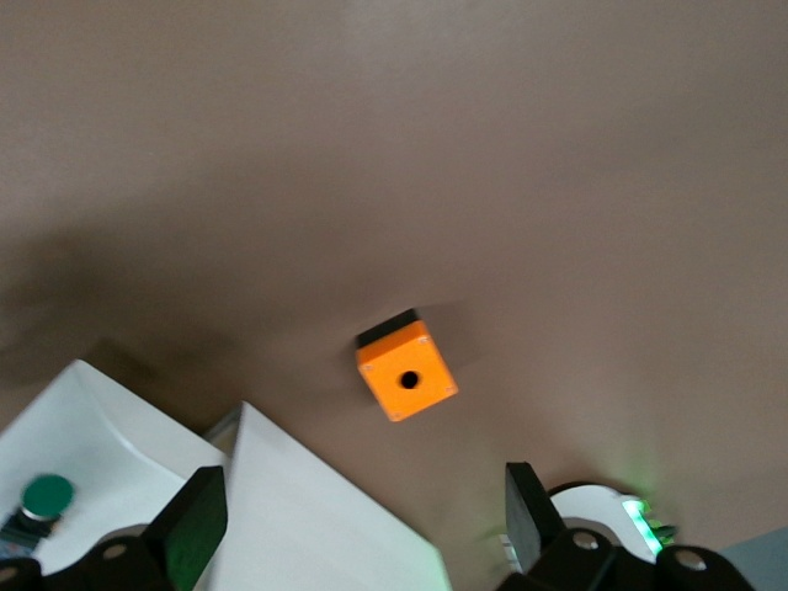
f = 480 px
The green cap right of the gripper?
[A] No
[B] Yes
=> [A]
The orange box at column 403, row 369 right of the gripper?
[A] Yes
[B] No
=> [A]
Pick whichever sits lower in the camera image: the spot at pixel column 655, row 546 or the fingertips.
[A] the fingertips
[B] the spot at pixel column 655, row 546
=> [B]
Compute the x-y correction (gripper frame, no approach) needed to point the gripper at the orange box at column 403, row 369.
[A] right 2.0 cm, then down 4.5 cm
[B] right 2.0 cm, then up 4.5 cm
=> [A]
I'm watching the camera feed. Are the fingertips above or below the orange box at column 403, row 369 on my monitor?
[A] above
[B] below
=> [B]
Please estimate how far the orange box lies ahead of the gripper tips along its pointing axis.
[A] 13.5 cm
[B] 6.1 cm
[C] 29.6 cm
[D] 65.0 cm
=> [C]
